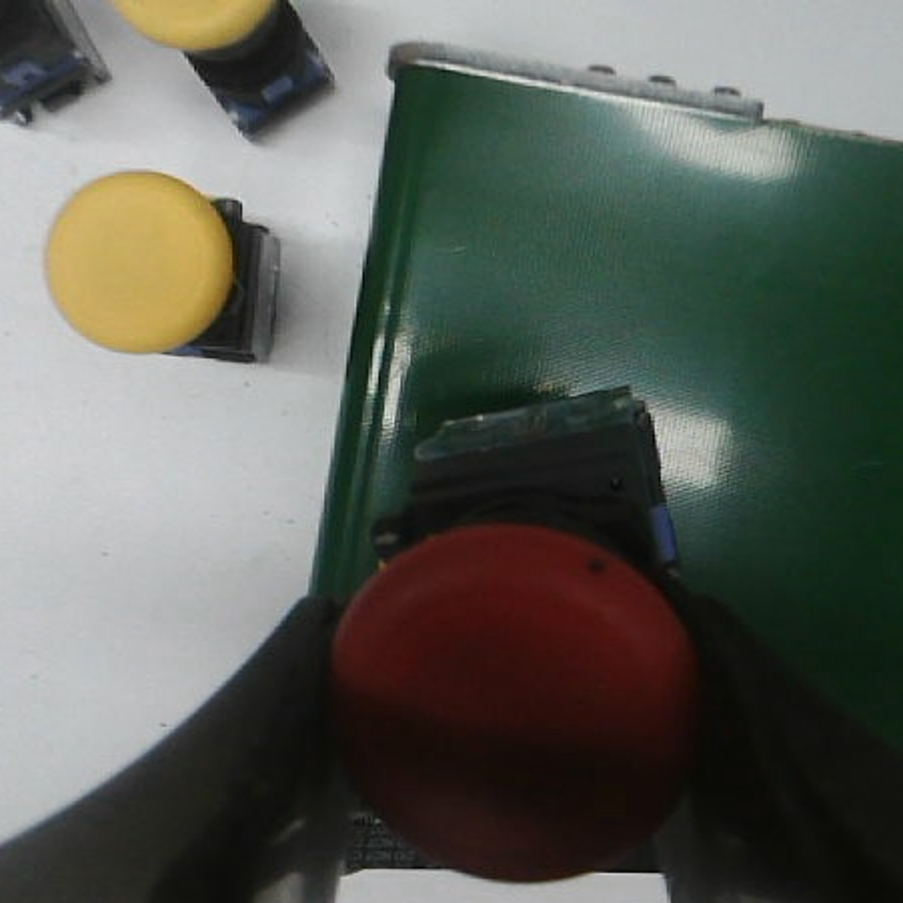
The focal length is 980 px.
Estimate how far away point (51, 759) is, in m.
0.28
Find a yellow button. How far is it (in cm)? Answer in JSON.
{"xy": [141, 271], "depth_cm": 20.4}
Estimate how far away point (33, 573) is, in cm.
27.8
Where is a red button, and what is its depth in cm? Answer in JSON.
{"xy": [519, 671], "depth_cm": 10.0}
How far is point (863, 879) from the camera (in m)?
0.07
